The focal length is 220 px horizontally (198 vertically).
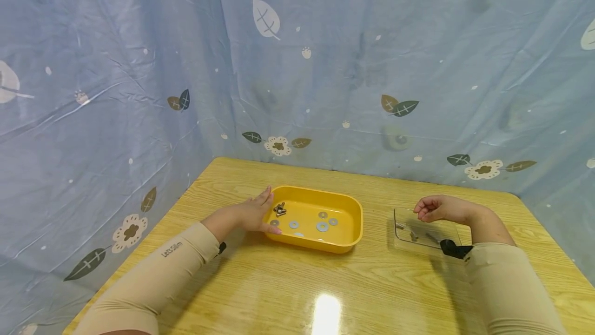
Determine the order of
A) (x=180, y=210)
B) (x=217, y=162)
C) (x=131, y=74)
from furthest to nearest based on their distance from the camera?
(x=217, y=162) → (x=180, y=210) → (x=131, y=74)

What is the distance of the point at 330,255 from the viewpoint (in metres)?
0.505

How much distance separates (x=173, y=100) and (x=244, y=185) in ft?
1.066

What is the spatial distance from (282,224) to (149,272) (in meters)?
0.308

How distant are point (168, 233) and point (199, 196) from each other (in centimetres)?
14.0

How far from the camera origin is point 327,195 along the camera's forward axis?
0.637m

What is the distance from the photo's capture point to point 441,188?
688 mm

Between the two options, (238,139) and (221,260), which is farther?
(238,139)

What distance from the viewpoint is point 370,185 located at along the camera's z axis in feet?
2.276

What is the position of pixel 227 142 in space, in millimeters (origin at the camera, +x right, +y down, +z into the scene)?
(-239, -99, 753)

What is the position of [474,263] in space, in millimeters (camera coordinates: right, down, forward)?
(307, 183, 375)

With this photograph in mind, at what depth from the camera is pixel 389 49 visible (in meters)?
0.465

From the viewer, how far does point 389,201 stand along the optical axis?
2.086 ft

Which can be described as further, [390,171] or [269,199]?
[390,171]

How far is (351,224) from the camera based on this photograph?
1.854ft

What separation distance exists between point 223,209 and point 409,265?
1.408 ft

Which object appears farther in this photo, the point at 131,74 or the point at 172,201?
the point at 172,201

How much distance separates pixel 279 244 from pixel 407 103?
49.2 cm

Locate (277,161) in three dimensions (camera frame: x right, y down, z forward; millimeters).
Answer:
(-70, -26, 776)

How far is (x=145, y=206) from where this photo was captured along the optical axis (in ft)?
1.668

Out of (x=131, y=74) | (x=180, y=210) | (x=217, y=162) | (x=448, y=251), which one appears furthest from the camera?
(x=217, y=162)

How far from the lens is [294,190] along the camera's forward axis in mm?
637

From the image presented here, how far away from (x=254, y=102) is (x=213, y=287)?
510mm
